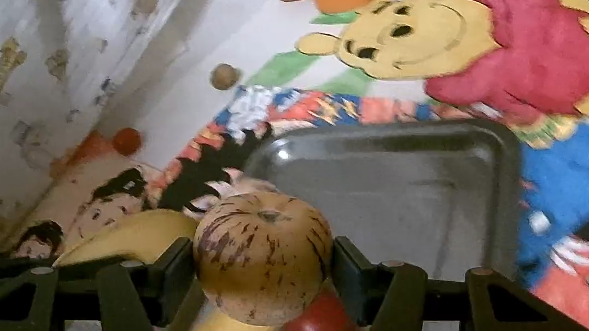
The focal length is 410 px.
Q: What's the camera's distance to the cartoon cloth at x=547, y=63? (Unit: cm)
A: 27cm
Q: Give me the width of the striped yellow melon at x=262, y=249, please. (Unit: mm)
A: 43mm
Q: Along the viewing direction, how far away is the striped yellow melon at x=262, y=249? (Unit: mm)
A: 121mm
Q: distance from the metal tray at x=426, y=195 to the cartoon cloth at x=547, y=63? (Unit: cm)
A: 17cm
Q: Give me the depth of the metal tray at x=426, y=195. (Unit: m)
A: 0.24m
